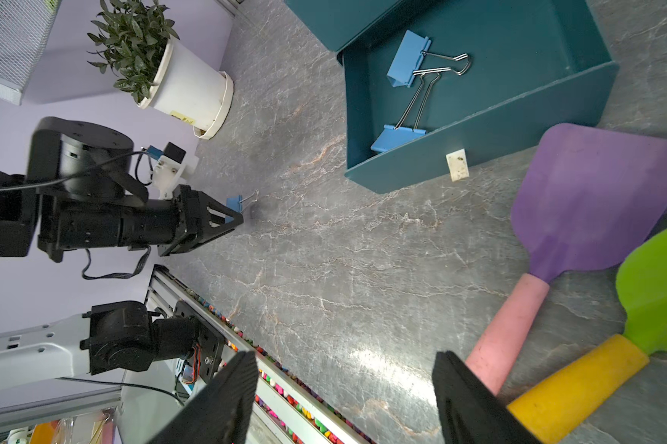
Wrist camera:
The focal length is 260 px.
The in-plane displacement between the gripper axis and the purple shovel amounts to 168 mm right and 37 mm up.
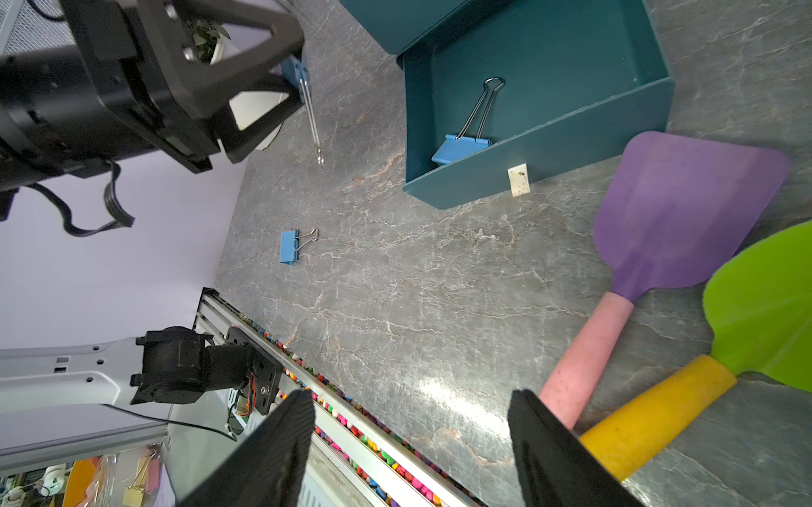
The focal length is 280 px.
The in-plane displacement between the gripper axis and the purple scoop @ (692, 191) amounts to 172 mm right and 39 mm up.
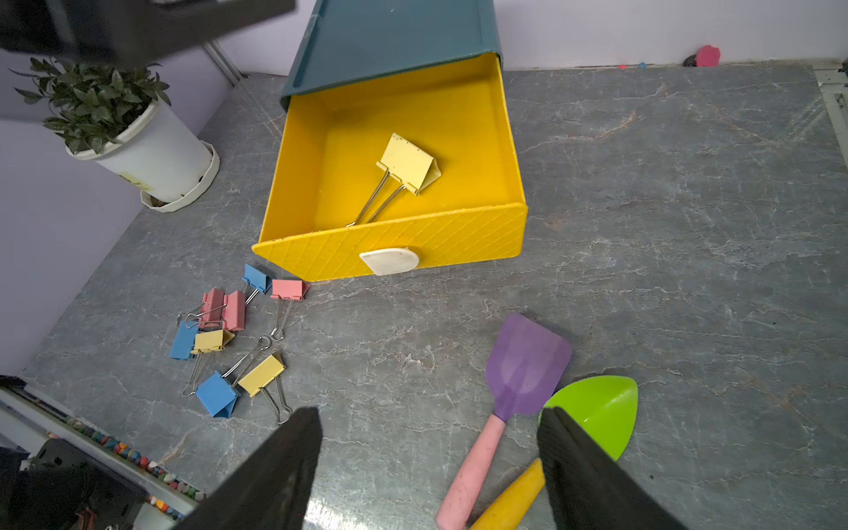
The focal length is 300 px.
The in-plane displacement between the gripper axis and the yellow drawer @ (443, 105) amounts to 15 mm right and 82 mm up.
